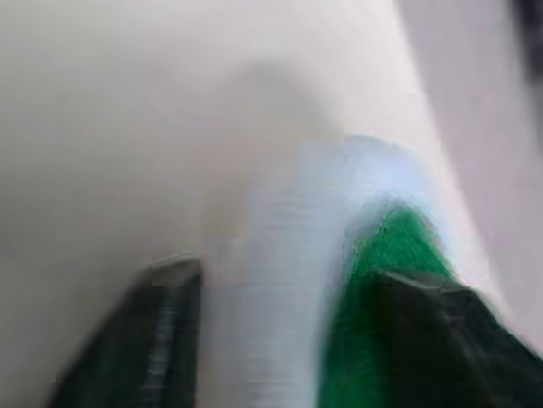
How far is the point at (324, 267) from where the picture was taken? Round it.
10 centimeters from the camera.
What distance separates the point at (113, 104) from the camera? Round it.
Estimated at 11 centimeters.
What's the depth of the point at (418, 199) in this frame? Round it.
That's 13 centimeters.
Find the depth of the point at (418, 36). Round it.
24 centimeters or so.
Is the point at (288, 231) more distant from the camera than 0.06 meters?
Yes
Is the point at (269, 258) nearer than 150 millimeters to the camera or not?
Yes
